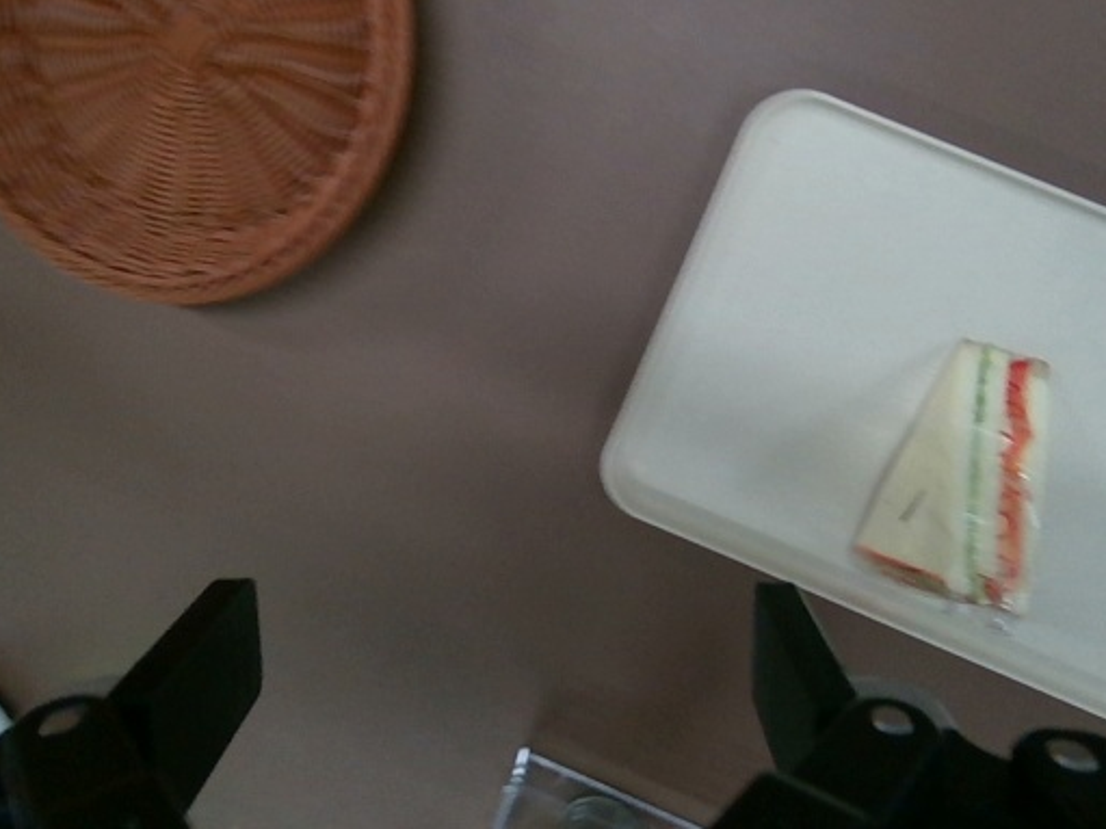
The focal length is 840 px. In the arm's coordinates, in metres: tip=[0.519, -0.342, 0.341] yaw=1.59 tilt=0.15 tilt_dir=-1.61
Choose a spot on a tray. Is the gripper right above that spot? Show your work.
Tray: pixel (860, 245)
Where the gripper would land: (636, 319)
Offset right in the picture ≈ 0.125 m
Offset up in the picture ≈ 0.044 m
Picture right, in the arm's axes = (cos(yaw), sin(yaw)) = (cos(1.59), sin(1.59)) = (-0.019, 1.000)
Picture up, in the arm's axes = (-sin(yaw), cos(yaw)) = (-1.000, -0.019)
Move = offset right × picture right + offset up × picture up = 0.125 × (-0.019, 1.000) + 0.044 × (-1.000, -0.019) = (-0.046, 0.124) m
New position = tip + move = (0.519, -0.342) + (-0.046, 0.124) = (0.473, -0.218) m
Length of the move = √((-0.046)² + 0.124²) = 0.132 m
Lined up (within 0.02 m)? 0.132 ≥ 0.02, so no
